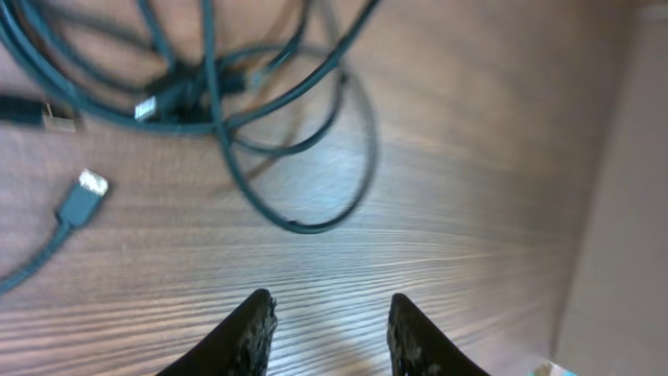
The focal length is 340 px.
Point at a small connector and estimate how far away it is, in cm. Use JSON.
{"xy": [79, 205], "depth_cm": 17.3}
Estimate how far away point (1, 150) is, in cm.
15.4
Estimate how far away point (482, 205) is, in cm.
43.4
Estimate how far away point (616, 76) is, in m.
0.66
